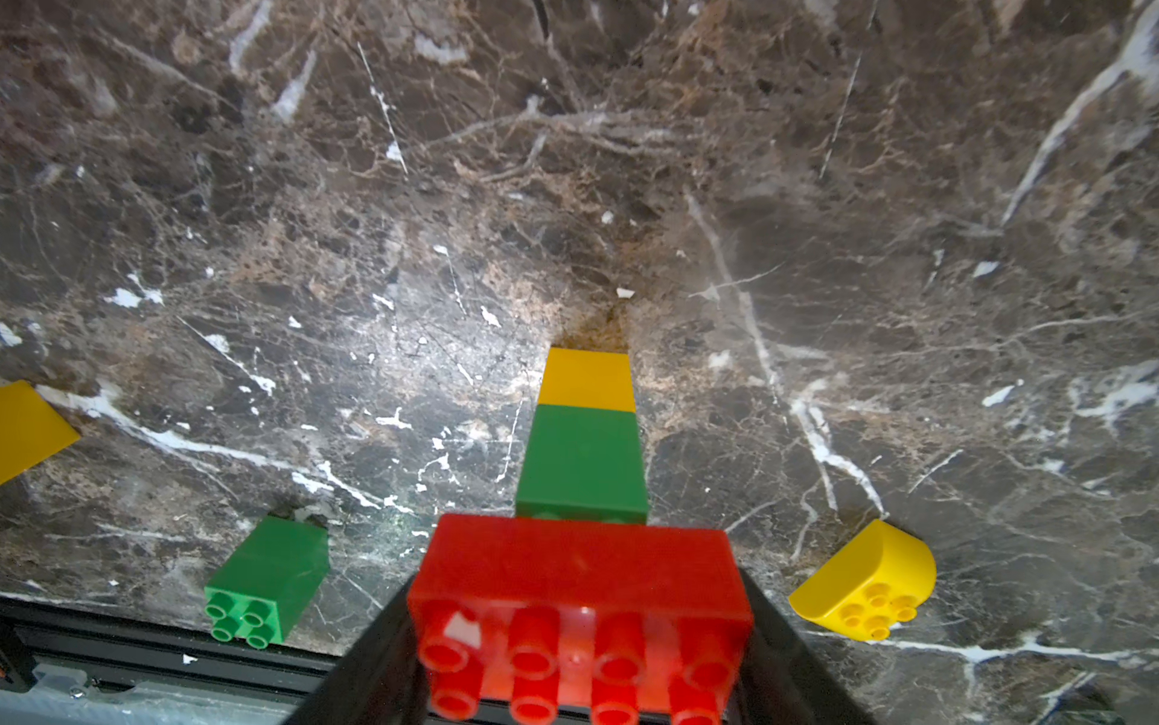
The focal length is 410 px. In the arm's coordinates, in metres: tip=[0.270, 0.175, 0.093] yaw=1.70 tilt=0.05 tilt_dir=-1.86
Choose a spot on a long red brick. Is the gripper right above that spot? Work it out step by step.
Long red brick: at (580, 583)
Going straight down, the gripper lands at: (580, 592)
Error right in the picture ≈ 0.000 m
Error up in the picture ≈ 0.019 m
Picture right, in the arm's axes = (cos(yaw), sin(yaw)) = (cos(1.70), sin(1.70)) = (-0.129, 0.992)
Picture up, in the arm's axes = (-sin(yaw), cos(yaw)) = (-0.992, -0.129)
Move = error right × picture right + error up × picture up = 0.000 × (-0.129, 0.992) + 0.019 × (-0.992, -0.129) = (-0.019, -0.002) m
New position = tip + move = (0.270, 0.175) + (-0.019, -0.002) = (0.251, 0.173) m
Length of the move = √((-0.019)² + (-0.002)²) = 0.019 m
Lined up (within 0.02 m)? 0.019 < 0.02, so yes
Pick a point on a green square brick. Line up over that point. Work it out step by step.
Green square brick: at (267, 577)
Going straight down, the gripper lands at: (580, 592)
Error right in the picture ≈ -0.147 m
Error up in the picture ≈ -0.078 m, ignoring height (the point only appears above the landing spot because of the viewpoint)
Picture right, in the arm's axes = (cos(yaw), sin(yaw)) = (cos(1.70), sin(1.70)) = (-0.129, 0.992)
Picture up, in the arm's axes = (-sin(yaw), cos(yaw)) = (-0.992, -0.129)
Move = error right × picture right + error up × picture up = -0.147 × (-0.129, 0.992) + (-0.078) × (-0.992, -0.129) = (0.096, -0.136) m
New position = tip + move = (0.270, 0.175) + (0.096, -0.136) = (0.366, 0.039) m
Length of the move = √(0.096² + (-0.136)²) = 0.166 m
Lined up before moving (within 0.02 m)? 0.166 ≥ 0.02, so no
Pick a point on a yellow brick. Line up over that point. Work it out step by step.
Yellow brick: at (587, 379)
Going straight down, the gripper lands at: (580, 592)
Error right in the picture ≈ -0.001 m
Error up in the picture ≈ 0.021 m
Picture right, in the arm's axes = (cos(yaw), sin(yaw)) = (cos(1.70), sin(1.70)) = (-0.129, 0.992)
Picture up, in the arm's axes = (-sin(yaw), cos(yaw)) = (-0.992, -0.129)
Move = error right × picture right + error up × picture up = -0.001 × (-0.129, 0.992) + 0.021 × (-0.992, -0.129) = (-0.021, -0.004) m
New position = tip + move = (0.270, 0.175) + (-0.021, -0.004) = (0.249, 0.171) m
Length of the move = √((-0.021)² + (-0.004)²) = 0.021 m
Lined up before moving (within 0.02 m)? 0.021 ≥ 0.02, so no
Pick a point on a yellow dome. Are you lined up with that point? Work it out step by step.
Yellow dome: at (868, 587)
Going straight down, the gripper lands at: (580, 592)
Error right in the picture ≈ 0.129 m
Error up in the picture ≈ -0.080 m
Picture right, in the arm's axes = (cos(yaw), sin(yaw)) = (cos(1.70), sin(1.70)) = (-0.129, 0.992)
Picture up, in the arm's axes = (-sin(yaw), cos(yaw)) = (-0.992, -0.129)
Move = error right × picture right + error up × picture up = 0.129 × (-0.129, 0.992) + (-0.080) × (-0.992, -0.129) = (0.063, 0.138) m
New position = tip + move = (0.270, 0.175) + (0.063, 0.138) = (0.333, 0.313) m
Length of the move = √(0.063² + 0.138²) = 0.152 m
Lined up (within 0.02 m)? 0.152 ≥ 0.02, so no
